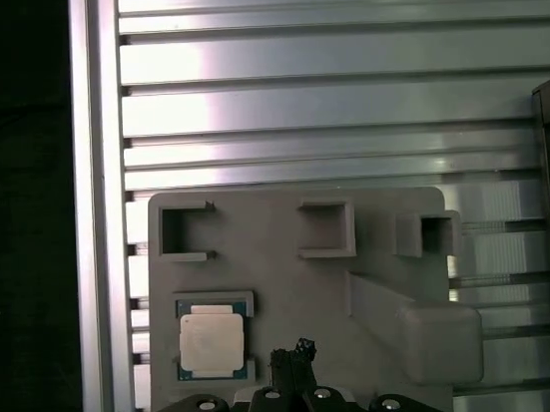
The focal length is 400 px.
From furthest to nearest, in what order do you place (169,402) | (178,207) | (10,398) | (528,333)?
(10,398), (528,333), (169,402), (178,207)

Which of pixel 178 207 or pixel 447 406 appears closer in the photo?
pixel 178 207

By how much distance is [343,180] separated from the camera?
300 mm

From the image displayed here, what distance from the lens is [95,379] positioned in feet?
0.924

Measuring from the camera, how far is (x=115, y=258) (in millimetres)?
289

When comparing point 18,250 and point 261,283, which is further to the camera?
point 18,250

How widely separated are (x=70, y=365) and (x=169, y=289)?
40.02 inches

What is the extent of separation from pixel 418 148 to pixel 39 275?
113.6 centimetres

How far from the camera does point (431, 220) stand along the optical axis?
0.870 ft

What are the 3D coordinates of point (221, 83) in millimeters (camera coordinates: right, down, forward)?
(-41, -93, 301)

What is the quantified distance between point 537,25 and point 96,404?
442mm

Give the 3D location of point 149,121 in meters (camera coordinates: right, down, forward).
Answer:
(-0.095, -0.064, 0.296)

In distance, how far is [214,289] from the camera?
28.4 centimetres

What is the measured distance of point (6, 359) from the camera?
1076mm

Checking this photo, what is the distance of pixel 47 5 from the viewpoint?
1.136 m

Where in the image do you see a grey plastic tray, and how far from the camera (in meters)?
[276, 286], 0.286 meters

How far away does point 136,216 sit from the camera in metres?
0.291

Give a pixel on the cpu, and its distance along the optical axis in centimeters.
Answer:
(212,345), 26.6 centimeters

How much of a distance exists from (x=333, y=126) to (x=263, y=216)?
8.7 cm
